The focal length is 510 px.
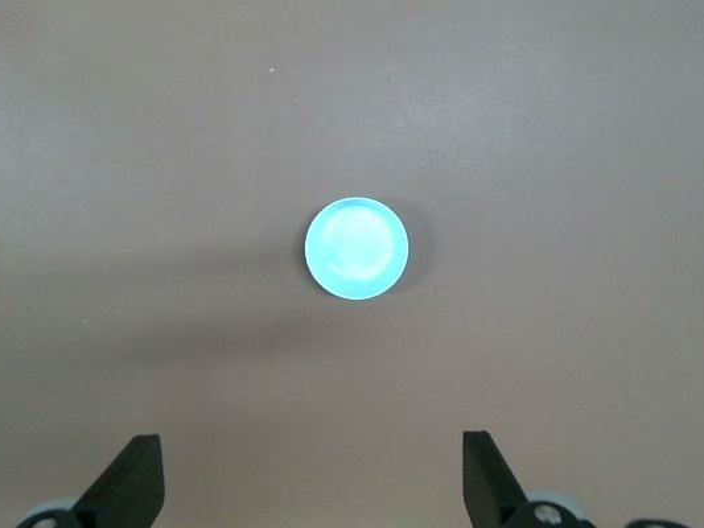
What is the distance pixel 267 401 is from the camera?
678mm

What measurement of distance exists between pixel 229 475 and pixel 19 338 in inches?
13.18

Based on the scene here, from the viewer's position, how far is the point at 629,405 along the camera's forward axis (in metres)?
0.666

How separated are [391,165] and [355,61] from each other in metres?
0.128

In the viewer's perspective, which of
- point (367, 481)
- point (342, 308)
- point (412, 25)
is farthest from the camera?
point (367, 481)

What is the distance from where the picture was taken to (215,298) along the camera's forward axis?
25.71 inches

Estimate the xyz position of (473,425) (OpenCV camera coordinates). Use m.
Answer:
(0.160, 0.213, 0.677)

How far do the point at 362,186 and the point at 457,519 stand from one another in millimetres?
472

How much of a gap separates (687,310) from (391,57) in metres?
0.482

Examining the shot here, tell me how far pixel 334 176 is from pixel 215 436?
15.06 inches

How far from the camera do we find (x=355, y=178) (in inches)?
24.42

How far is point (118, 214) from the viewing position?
2.083 feet

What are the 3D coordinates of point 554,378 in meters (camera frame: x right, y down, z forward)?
(0.260, 0.147, 0.661)

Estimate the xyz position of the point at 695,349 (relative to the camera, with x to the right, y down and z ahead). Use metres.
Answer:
(0.436, 0.108, 0.649)

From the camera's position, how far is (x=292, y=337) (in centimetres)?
66.1

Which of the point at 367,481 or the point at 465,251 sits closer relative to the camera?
the point at 465,251

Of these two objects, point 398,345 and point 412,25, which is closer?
point 412,25

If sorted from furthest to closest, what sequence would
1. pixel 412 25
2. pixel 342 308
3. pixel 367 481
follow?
pixel 367 481 > pixel 342 308 > pixel 412 25

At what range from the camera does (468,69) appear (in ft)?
1.942

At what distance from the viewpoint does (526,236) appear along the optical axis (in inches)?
24.72

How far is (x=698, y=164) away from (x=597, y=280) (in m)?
0.179

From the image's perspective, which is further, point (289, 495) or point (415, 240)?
point (289, 495)

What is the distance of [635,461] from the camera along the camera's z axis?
0.681 metres
